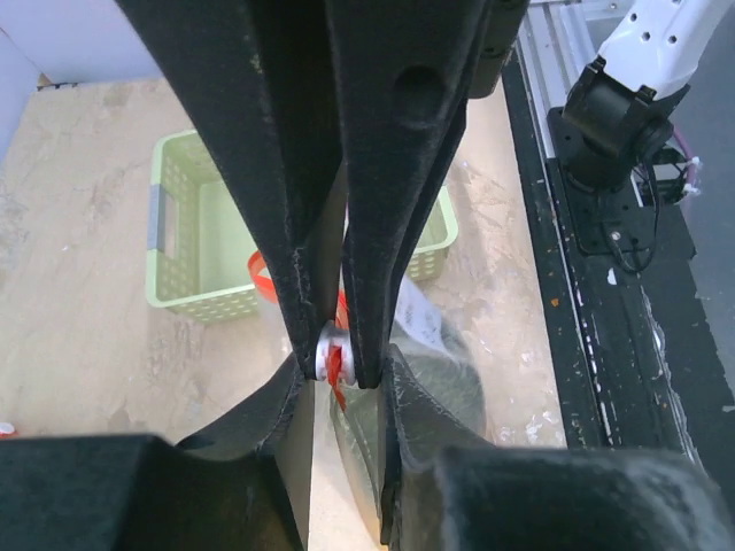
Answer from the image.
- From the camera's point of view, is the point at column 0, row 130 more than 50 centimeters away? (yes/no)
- Yes
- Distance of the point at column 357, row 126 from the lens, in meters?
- Depth: 0.065 meters.
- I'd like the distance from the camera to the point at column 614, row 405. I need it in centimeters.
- I'd estimate 40.3 centimeters.
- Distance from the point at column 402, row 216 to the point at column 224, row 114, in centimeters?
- Best guess: 3.3 centimeters.
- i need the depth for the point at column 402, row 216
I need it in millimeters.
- 78 millimeters from the camera.
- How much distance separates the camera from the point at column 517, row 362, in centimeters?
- Estimated at 43.2 centimeters.
